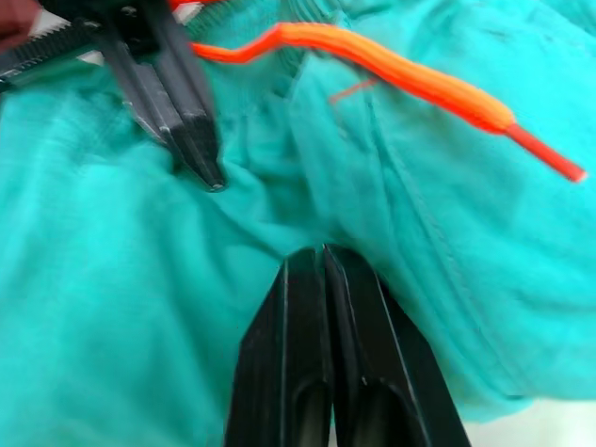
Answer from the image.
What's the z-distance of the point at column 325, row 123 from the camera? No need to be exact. Depth: 87 mm.
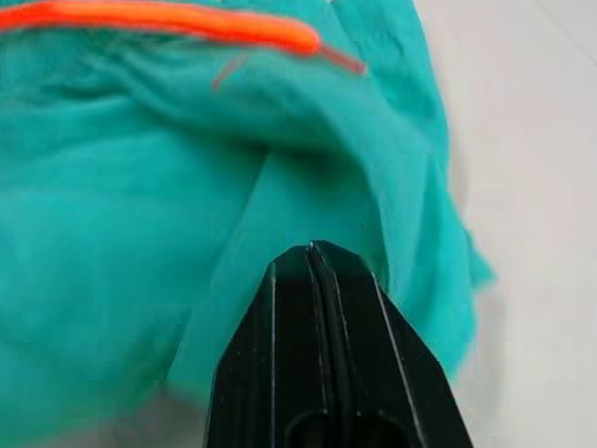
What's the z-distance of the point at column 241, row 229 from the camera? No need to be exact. Depth: 107 mm.
